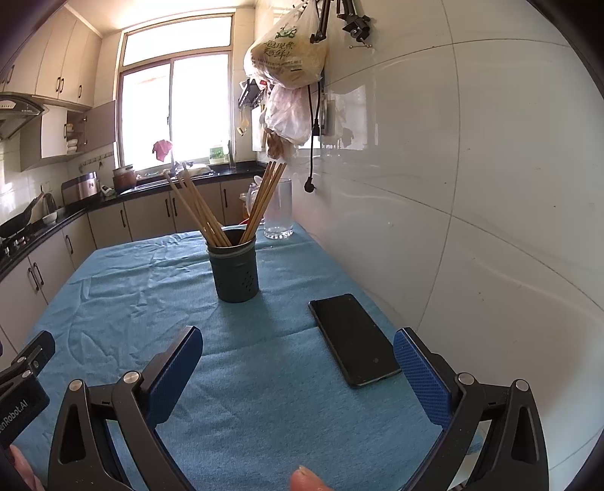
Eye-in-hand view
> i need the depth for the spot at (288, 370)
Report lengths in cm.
The camera is 25.0 cm from the spot at (288, 370).
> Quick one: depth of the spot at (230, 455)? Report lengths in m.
The camera is 0.151 m from the spot at (230, 455).
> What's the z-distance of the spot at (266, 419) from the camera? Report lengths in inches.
Roughly 7.5 in.
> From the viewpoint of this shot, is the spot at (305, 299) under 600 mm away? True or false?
true
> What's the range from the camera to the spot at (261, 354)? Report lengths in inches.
I'd estimate 10.7 in.
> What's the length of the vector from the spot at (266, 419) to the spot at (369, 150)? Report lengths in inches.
They're about 21.2 in apart.
